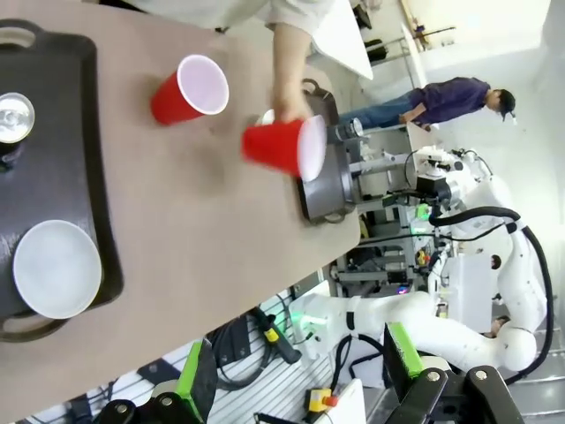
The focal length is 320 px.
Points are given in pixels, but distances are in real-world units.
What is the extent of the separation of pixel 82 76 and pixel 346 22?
1357mm

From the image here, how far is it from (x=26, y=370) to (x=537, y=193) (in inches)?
191.98

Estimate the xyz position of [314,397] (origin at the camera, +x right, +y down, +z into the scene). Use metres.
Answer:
(0.108, 0.603, 0.949)

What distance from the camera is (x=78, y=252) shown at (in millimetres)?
338

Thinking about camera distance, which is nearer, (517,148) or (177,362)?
(177,362)

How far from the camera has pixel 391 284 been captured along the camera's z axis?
2.62m

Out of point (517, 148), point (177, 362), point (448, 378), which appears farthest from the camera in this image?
point (517, 148)

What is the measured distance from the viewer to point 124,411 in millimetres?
89

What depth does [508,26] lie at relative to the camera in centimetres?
266.4

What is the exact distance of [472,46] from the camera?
9.226ft

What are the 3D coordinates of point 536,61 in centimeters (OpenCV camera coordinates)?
(300.6, -184.1, 258.6)

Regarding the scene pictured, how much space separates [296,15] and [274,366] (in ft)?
2.92

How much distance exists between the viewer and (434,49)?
121.68 inches

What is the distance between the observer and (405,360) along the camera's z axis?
10.1 centimetres

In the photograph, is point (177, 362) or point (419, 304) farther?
point (419, 304)

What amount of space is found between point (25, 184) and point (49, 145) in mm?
63

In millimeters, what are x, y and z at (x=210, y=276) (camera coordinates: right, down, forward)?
(-127, 106, 550)

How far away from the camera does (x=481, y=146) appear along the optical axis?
369.7cm

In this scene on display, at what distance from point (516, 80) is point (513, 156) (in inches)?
40.42

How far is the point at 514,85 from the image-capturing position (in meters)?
3.15

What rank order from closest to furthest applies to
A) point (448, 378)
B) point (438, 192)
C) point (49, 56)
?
point (448, 378) < point (49, 56) < point (438, 192)

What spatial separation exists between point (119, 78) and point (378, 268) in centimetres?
259.0

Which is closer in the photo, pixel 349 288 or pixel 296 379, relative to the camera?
pixel 296 379
